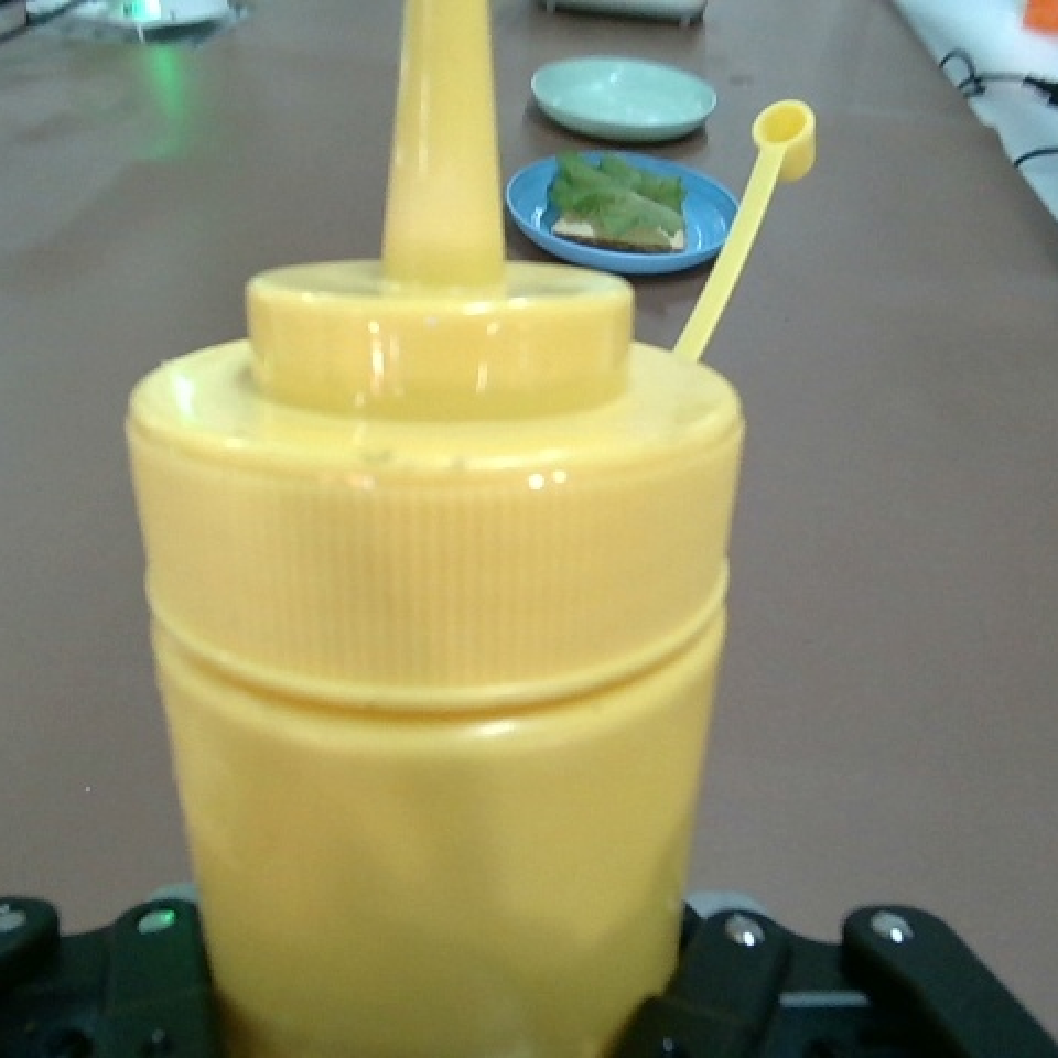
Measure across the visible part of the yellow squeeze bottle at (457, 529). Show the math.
True span ≈ 5.5 cm
Edges: (144, 529), (728, 529)
Span in pixels = 728 - 144 = 584 px
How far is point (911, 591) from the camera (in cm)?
45.0
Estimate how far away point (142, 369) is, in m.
0.55
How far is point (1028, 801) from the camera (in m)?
0.37
